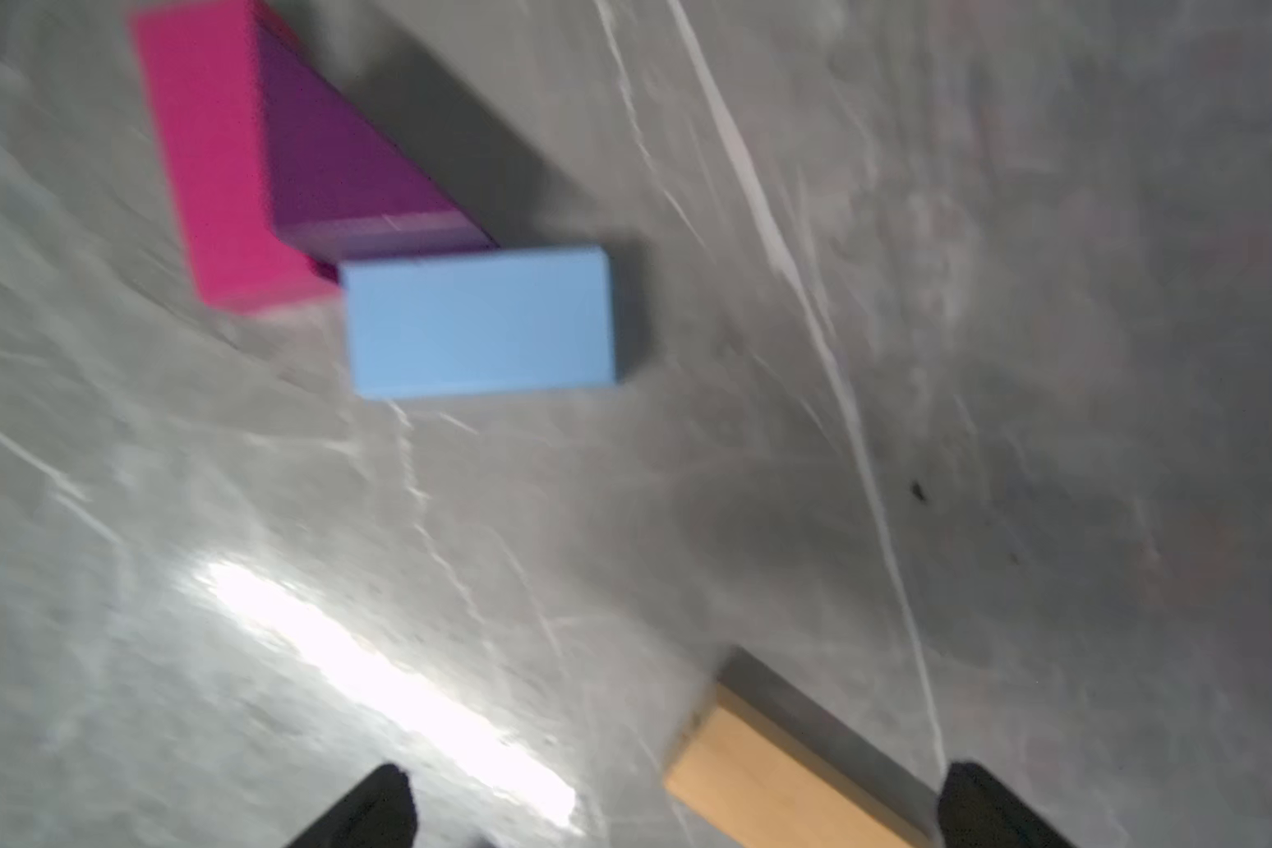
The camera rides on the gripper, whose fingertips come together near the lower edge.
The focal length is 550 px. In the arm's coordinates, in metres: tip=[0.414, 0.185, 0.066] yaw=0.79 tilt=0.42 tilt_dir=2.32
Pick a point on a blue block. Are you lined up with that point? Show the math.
Blue block: at (476, 323)
Where the gripper would land: (647, 678)
Offset right in the image ~ -0.041 m
Offset up in the image ~ 0.085 m
Image right, in the arm's axes = (cos(yaw), sin(yaw)) = (cos(0.79), sin(0.79)) = (0.704, 0.710)
Image up, in the arm's axes = (-sin(yaw), cos(yaw)) = (-0.710, 0.704)
Move = offset right * image right + offset up * image up = -0.041 * (0.704, 0.710) + 0.085 * (-0.710, 0.704) = (-0.089, 0.031) m
Target = tip + move = (0.414, 0.185) + (-0.089, 0.031) = (0.325, 0.216) m
Distance to move = sqrt((-0.089)**2 + 0.031**2) = 0.094 m
Lined up (within 0.02 m)? 0.094 >= 0.02, so no
